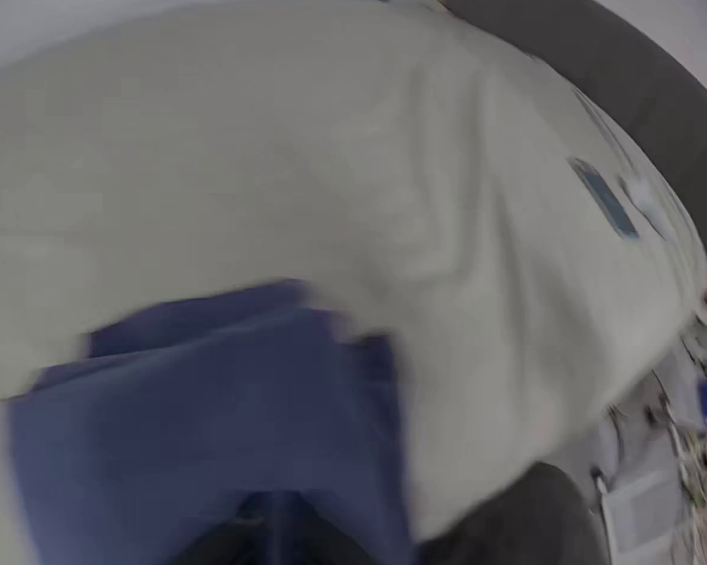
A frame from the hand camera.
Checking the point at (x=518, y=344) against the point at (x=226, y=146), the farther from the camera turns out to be the point at (x=226, y=146).
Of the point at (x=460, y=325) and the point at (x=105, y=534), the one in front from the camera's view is the point at (x=105, y=534).
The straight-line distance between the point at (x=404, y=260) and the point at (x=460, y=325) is 74 millimeters.
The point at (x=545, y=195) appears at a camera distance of 463 millimeters.
